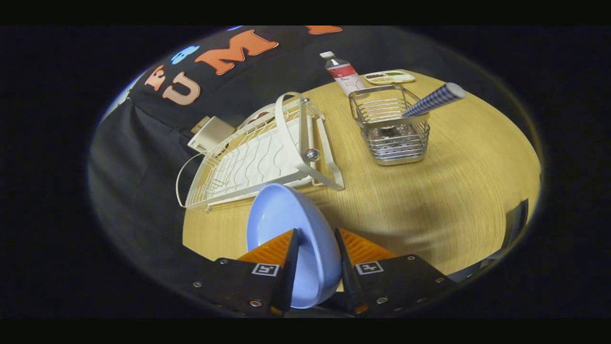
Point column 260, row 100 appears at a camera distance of 0.62 m.
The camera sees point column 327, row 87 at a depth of 0.40 m.
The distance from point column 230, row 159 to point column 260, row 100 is 0.38 m.
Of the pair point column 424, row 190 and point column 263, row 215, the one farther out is point column 263, row 215.
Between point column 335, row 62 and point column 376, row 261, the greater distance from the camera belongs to point column 335, row 62.
